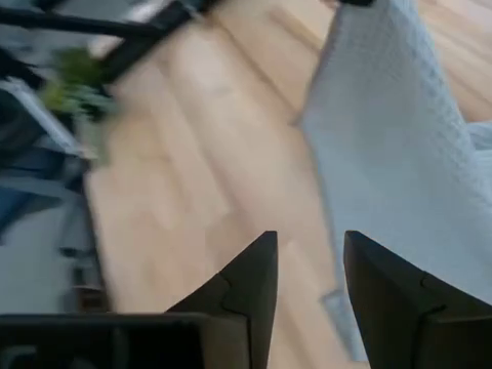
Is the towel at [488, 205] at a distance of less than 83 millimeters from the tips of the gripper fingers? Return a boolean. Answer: false
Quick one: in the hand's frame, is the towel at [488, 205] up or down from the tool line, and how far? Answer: down: 44 millimeters
